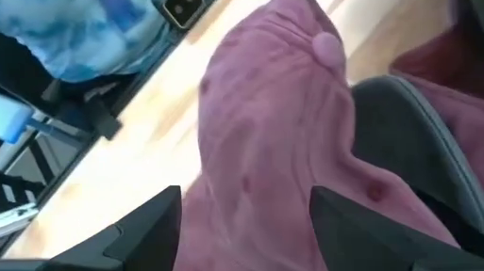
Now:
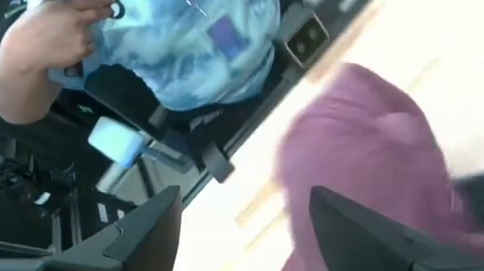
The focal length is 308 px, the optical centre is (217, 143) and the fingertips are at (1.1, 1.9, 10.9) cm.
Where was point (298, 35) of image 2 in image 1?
out of view
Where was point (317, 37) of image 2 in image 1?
out of view
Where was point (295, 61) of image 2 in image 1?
[173, 21]
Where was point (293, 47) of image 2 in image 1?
[171, 8]
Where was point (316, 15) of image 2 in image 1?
out of view
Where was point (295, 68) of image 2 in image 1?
[175, 29]
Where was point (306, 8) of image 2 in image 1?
out of view
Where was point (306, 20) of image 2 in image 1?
out of view
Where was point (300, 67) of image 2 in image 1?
[179, 27]
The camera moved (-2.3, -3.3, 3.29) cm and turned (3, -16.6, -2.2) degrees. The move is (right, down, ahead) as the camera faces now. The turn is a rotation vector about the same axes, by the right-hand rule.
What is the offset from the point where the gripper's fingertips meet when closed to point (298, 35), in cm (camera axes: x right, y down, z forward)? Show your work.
Match in image 1: out of view, so can't triangulate
Depth ≈ 31.3 cm
Right of the camera = (x - centre x) × depth / focal length = (298 - 217) × 31.3 / 308 = 8.2 cm
Down from the camera = (y - centre y) × depth / focal length = (35 - 143) × 31.3 / 308 = -11.0 cm
From the fingertips = (right, down, depth) - fingertips = (8.2, -11.0, 31.3) - (1.1, 1.9, 10.9) = (7.1, -12.9, 20.4) cm
Between the fingers? no
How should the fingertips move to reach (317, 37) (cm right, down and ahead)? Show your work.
Match in image 1: out of view, so can't triangulate
Depth ≈ 32.1 cm
Right of the camera ≈ 10.5 cm
Down from the camera ≈ -11.2 cm
From the fingertips = (right, down, depth) - fingertips = (10.5, -11.2, 32.1) - (1.1, 1.9, 10.9) = (9.4, -13.1, 21.2) cm
Between the fingers? no
